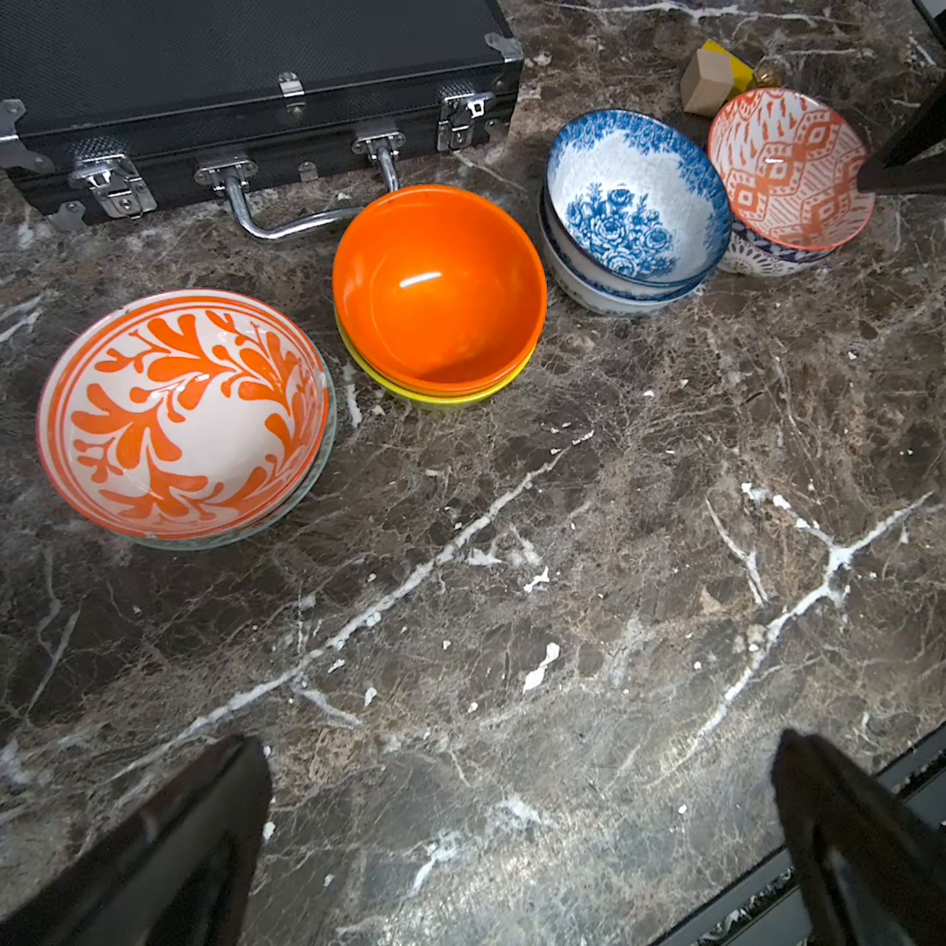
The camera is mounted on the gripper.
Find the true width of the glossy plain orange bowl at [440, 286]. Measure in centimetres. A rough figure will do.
I'd put it at 11 cm.
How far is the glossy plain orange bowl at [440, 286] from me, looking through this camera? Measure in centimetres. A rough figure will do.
Roughly 31 cm.
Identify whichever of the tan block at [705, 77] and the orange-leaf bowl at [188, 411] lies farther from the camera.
The tan block is deeper.
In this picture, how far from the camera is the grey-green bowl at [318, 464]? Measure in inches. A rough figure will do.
That's 9 in.
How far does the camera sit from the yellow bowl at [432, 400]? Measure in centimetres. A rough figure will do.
27 cm or so.
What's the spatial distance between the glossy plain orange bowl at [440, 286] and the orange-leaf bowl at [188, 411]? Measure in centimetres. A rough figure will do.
The distance is about 15 cm.
